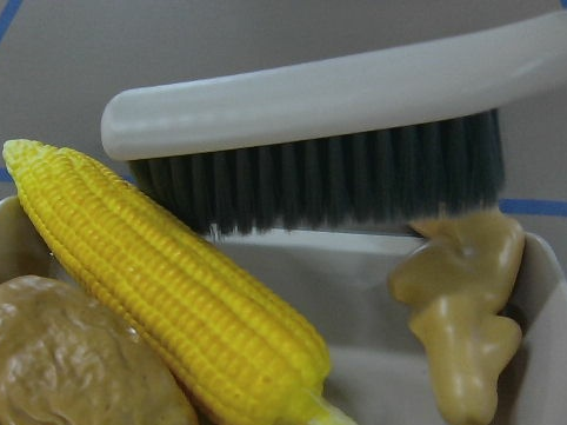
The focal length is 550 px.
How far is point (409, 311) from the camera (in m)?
0.242
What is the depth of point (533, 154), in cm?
30.2
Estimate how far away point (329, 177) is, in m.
0.197
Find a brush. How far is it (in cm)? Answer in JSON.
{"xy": [378, 135], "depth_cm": 18.8}
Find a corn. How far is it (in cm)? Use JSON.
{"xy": [252, 364], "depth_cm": 17.5}
